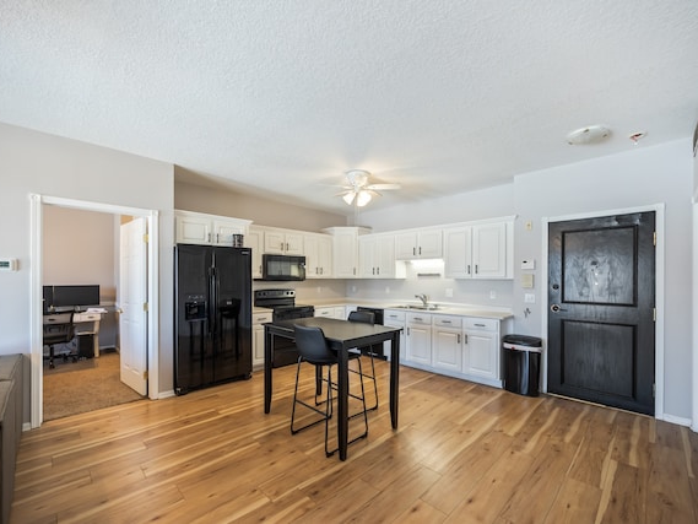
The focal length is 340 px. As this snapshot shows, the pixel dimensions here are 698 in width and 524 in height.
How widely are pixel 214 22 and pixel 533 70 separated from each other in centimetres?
190

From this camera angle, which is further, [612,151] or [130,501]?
[612,151]

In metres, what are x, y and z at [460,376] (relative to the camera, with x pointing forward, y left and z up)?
(4.41, -1.47, -1.50)

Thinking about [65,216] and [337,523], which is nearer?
[337,523]

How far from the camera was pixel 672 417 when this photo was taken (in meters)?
3.08

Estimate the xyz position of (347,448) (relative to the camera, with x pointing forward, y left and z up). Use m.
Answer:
(2.61, 0.01, -1.44)

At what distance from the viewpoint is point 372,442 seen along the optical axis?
2.76 meters

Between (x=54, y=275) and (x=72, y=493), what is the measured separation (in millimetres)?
5169

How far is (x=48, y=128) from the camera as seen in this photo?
9.85ft

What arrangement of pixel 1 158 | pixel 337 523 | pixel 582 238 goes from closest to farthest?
1. pixel 337 523
2. pixel 1 158
3. pixel 582 238

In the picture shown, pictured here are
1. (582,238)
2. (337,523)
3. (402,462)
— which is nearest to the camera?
(337,523)

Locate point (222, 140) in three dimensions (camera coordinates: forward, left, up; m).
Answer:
(3.24, 1.20, 1.16)

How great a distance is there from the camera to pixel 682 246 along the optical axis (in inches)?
119

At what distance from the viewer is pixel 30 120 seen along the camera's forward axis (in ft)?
9.43

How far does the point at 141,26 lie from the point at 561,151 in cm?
364

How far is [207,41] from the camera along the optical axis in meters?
1.89

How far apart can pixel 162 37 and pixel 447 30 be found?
154 centimetres

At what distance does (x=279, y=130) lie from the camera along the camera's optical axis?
3015mm

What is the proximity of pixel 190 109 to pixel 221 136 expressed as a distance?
50cm

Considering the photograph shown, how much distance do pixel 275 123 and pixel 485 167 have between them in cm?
249

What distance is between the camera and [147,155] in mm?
3588

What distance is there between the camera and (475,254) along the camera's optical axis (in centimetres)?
461

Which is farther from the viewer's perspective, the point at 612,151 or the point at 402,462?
the point at 612,151
